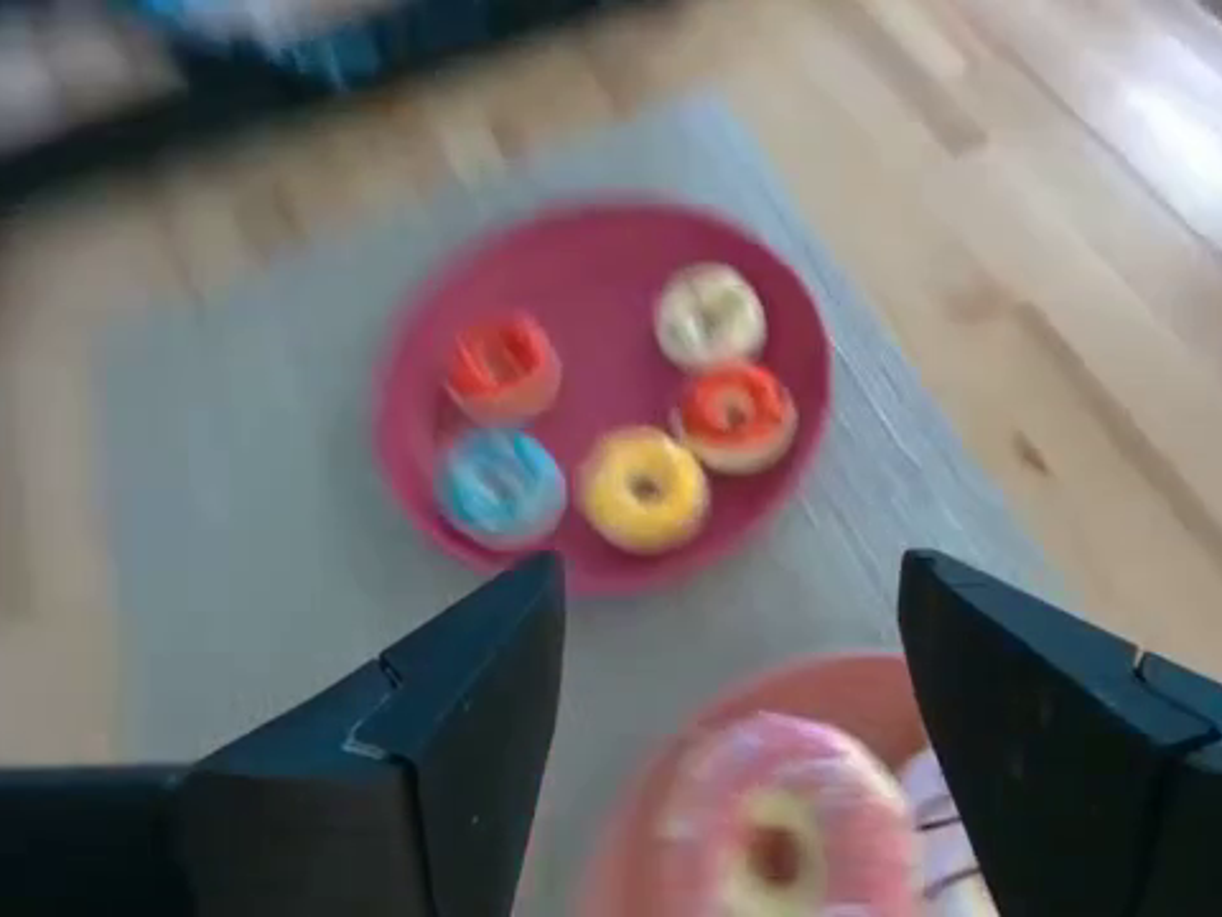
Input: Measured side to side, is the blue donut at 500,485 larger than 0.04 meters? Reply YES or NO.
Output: YES
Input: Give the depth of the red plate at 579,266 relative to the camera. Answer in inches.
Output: 16.0
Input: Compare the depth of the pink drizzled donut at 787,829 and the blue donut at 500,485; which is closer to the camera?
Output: pink drizzled donut
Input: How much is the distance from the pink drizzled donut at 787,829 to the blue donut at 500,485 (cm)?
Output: 17.3
